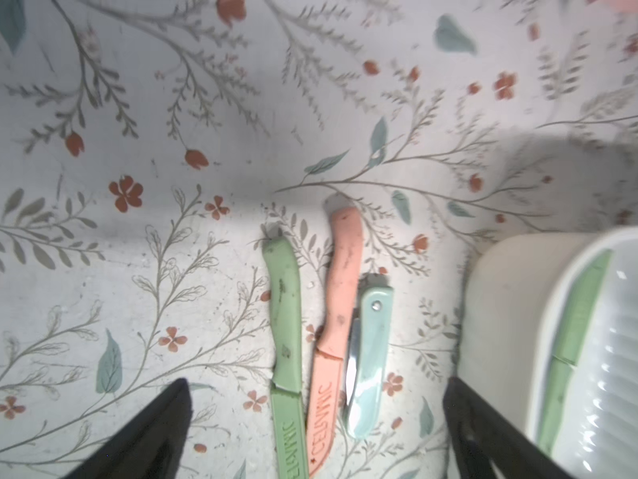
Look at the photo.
From the tips of the fingers, how far is it to the pink knife at (337, 323)?

About 2.7 inches

Along the line the hand is pointing, how far ahead of the fingertips does the folded light-blue knife at (369, 361) lie?

About 2.2 inches

fingertips to the green knife at (285, 332) under 3.4 inches?

Yep

From the wrist camera view, is the folded light-blue knife at (369, 361) on the gripper's left side?

Nope

